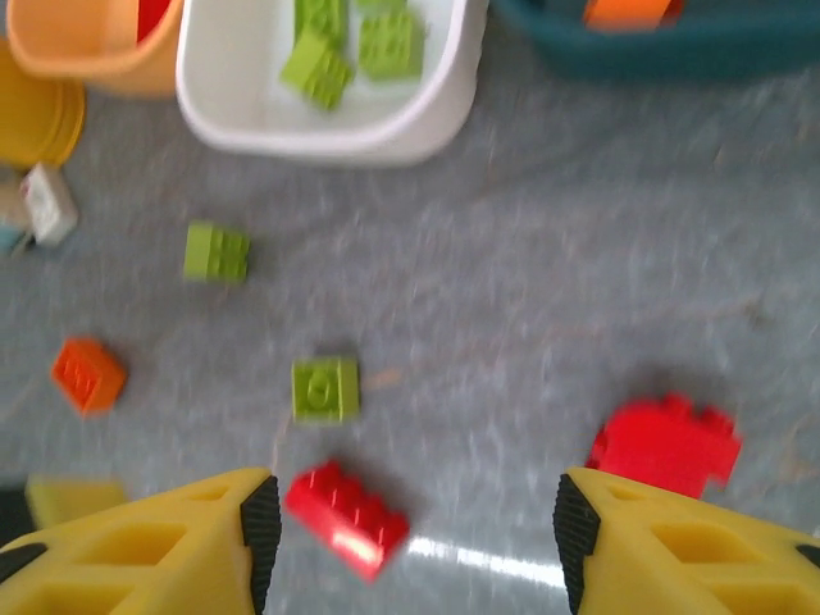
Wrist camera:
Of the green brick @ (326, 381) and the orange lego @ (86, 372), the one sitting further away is the orange lego.
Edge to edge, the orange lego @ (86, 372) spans 5 centimeters.
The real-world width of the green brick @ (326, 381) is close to 4 centimeters.
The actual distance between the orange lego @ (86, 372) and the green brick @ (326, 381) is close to 20 centimeters.
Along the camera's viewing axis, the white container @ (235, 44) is 29 centimeters out.
